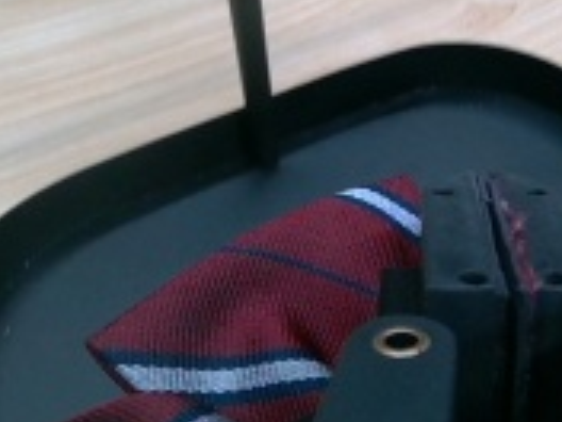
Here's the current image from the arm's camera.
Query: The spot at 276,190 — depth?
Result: 32.5 centimeters.
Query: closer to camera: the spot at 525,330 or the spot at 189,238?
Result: The spot at 525,330.
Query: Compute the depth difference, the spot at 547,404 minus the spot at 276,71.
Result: -30.2 centimeters.
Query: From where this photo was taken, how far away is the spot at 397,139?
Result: 33.8 centimeters.
